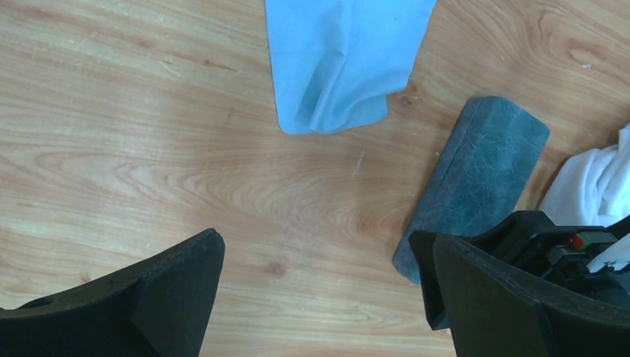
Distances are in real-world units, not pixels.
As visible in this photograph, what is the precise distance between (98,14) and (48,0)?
25 mm

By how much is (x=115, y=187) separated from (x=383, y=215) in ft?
0.66

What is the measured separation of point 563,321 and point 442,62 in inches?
10.32

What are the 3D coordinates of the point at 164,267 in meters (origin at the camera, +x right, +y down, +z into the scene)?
(-0.040, 0.024, 0.100)

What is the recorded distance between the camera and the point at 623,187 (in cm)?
31.1

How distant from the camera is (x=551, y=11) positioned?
30.9 cm

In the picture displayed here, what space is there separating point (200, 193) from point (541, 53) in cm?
30.5

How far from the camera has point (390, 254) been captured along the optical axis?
319mm

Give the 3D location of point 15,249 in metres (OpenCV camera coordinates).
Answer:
(-0.191, 0.045, 0.240)

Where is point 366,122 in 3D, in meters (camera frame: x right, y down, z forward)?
(0.040, -0.042, 0.285)

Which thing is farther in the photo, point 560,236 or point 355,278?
point 355,278

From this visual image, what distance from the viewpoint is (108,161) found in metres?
0.24

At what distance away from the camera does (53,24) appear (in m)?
0.22

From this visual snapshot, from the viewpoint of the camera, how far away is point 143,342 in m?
0.09

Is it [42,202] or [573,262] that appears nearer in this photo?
[573,262]

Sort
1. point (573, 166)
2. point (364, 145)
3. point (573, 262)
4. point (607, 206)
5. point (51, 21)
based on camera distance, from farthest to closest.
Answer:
1. point (573, 166)
2. point (607, 206)
3. point (364, 145)
4. point (51, 21)
5. point (573, 262)

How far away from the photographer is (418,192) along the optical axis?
0.31 m

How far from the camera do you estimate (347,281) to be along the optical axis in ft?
1.03

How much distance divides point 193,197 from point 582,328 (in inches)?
9.52

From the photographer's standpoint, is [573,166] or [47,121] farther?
[573,166]

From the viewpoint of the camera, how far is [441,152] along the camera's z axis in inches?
12.20

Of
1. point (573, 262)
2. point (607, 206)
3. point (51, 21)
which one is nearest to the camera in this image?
point (573, 262)

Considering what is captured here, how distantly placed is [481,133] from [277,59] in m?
0.16
